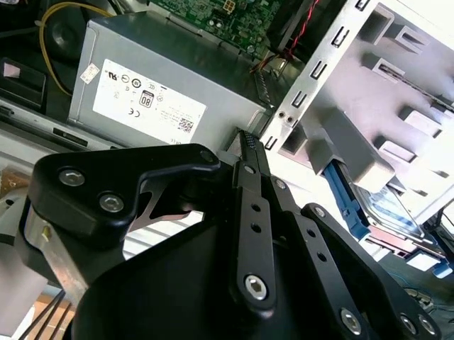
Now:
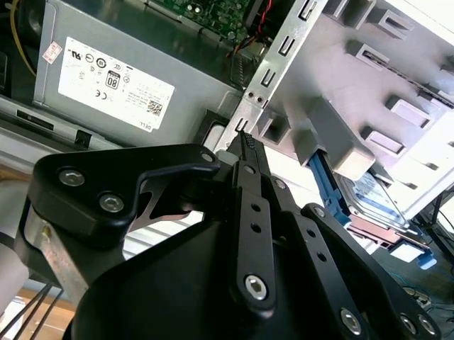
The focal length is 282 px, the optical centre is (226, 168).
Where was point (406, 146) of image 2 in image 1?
[418, 155]
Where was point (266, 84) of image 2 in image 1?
[297, 105]
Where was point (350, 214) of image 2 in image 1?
[369, 225]
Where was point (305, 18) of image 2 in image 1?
[337, 45]
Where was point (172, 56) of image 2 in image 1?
[205, 77]
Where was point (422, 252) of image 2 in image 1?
[438, 261]
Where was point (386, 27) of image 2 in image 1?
[403, 42]
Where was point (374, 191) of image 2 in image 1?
[388, 200]
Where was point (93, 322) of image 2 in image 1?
on the gripper
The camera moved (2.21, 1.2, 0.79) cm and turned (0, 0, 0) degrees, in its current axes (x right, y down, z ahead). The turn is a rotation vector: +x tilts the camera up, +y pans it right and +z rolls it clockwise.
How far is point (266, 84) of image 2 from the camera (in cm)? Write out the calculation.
Match in image 1: (297, 105)
Lens distortion: small
With the camera's turn undone = (297, 105) rotated by (0, 0, 0) degrees = (297, 105)
Disparity in x = 297 - 266 = 31 px
Pixels from centre = 297 - 226 = 71 px
Depth = (focal length × move right - pixels from centre × move ahead) / disparity = (282 × 2.21 - 71 × 0.79) / 31 = (623.22 - 56.09) / 31 = 567.13 / 31 = 18.3 cm
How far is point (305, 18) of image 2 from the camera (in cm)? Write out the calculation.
Match in image 1: (337, 45)
Lens distortion: small
With the camera's turn undone = (337, 45) rotated by (0, 0, 0) degrees = (337, 45)
Disparity in x = 337 - 305 = 32 px
Pixels from centre = 337 - 226 = 111 px
Depth = (focal length × move right - pixels from centre × move ahead) / disparity = (282 × 2.21 - 111 × 0.79) / 32 = (623.22 - 87.69) / 32 = 535.53 / 32 = 16.7 cm
